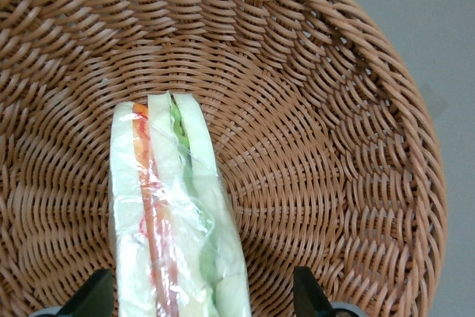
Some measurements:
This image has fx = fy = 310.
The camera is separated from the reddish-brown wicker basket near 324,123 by 20.2 cm.
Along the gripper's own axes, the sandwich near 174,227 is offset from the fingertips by 0.8 cm to the left, 3.1 cm up and 3.4 cm back.
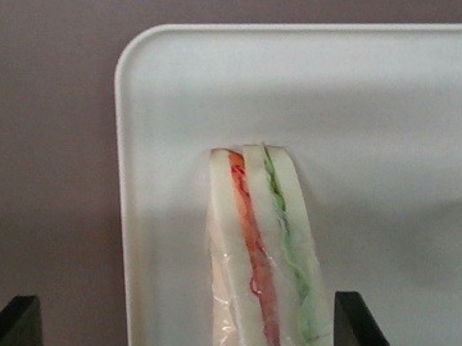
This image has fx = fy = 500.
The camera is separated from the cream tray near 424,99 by 28.7 cm.
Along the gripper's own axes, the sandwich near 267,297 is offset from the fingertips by 3.5 cm to the right, 4.7 cm down and 7.1 cm forward.
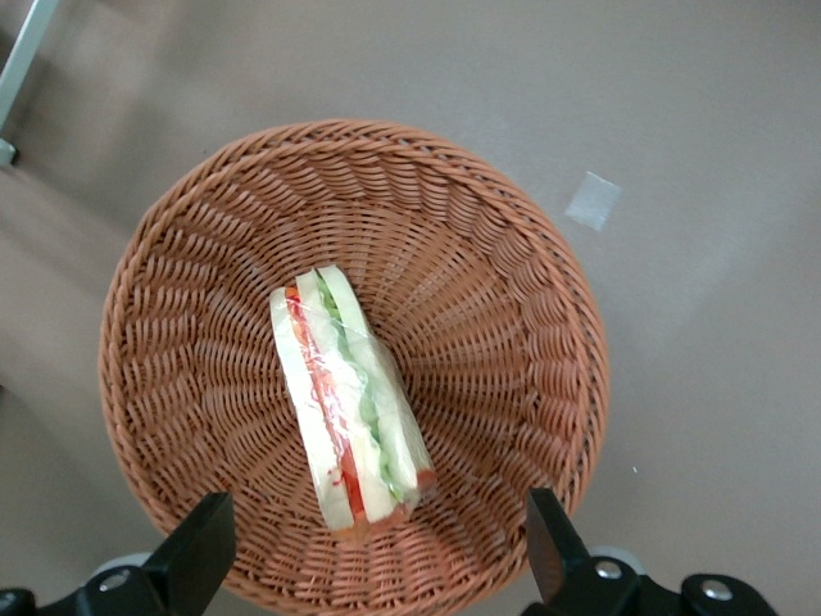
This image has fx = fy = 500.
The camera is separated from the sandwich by 24.0 cm.
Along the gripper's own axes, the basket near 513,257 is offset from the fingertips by 7.0 cm to the right, 6.4 cm up and 13.5 cm forward.
